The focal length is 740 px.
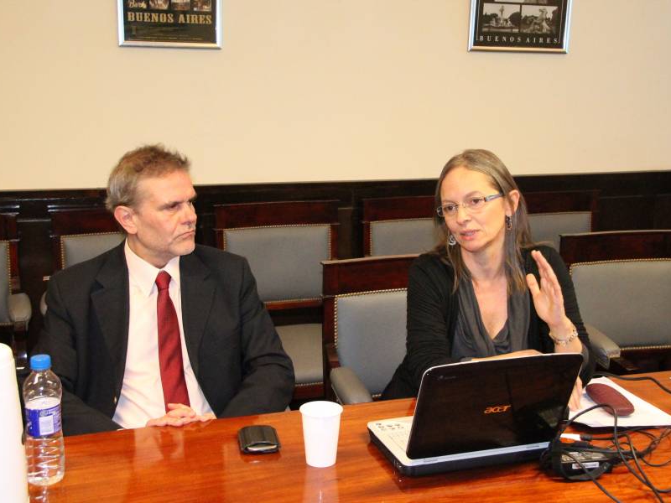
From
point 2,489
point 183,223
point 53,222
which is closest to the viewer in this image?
point 2,489

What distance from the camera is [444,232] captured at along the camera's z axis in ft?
7.79

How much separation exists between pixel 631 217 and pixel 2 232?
11.9 feet

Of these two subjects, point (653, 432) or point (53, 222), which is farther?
point (53, 222)

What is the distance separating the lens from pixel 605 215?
461cm

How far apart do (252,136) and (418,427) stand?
110 inches

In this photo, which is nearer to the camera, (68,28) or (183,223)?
(183,223)

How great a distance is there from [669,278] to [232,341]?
186 centimetres

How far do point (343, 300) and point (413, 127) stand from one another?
1975 millimetres

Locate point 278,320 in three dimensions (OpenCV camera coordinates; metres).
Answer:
(-0.32, 0.38, 4.04)

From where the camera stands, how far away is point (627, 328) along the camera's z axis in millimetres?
3083

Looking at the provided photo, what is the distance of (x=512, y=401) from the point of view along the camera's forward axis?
1.52m

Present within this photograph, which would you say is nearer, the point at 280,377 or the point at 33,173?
the point at 280,377

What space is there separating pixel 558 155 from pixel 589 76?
19.8 inches

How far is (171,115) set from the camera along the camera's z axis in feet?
12.7

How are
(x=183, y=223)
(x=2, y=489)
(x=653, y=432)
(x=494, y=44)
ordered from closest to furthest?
1. (x=2, y=489)
2. (x=653, y=432)
3. (x=183, y=223)
4. (x=494, y=44)

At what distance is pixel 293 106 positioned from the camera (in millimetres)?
4037

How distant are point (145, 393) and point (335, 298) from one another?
2.32 ft

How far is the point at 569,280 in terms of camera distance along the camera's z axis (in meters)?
2.28

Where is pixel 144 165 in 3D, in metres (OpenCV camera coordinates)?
(-0.57, -0.26, 2.22)

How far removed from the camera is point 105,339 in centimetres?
214

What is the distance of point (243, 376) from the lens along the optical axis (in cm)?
232

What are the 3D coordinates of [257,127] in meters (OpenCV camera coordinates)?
(-0.43, -0.68, 4.00)
